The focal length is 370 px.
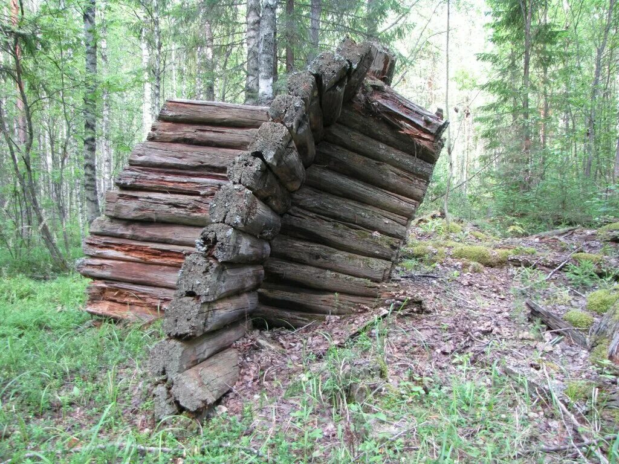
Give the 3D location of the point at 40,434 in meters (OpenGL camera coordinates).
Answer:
(-1.87, -1.41, -2.61)

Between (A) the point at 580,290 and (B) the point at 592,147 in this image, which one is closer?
(A) the point at 580,290

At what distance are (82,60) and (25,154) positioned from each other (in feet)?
13.1

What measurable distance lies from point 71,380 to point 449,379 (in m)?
3.32

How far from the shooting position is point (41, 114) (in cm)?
1204

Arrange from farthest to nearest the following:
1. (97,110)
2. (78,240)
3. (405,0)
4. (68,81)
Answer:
(405,0), (78,240), (68,81), (97,110)

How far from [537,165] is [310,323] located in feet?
33.7

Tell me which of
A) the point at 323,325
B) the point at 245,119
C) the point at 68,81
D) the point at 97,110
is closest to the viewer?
the point at 323,325

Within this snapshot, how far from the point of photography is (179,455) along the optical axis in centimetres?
245

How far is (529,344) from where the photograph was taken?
3564mm

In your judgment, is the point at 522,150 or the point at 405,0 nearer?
the point at 522,150

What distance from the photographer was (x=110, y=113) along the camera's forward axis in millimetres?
20312

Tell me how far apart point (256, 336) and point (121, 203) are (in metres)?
2.48

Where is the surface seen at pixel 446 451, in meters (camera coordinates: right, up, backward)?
(0.84, -1.35, -2.29)

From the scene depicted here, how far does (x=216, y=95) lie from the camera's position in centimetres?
2205

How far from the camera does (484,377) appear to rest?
310 centimetres

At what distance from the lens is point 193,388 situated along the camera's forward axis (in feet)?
9.23

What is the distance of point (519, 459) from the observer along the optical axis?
2234 mm

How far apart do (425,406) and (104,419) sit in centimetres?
239

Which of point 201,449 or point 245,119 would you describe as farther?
point 245,119

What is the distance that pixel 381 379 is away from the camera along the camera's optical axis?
10.2 feet

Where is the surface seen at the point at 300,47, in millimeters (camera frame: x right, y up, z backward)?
(-269, 5305, -10758)

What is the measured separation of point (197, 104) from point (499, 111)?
1497cm
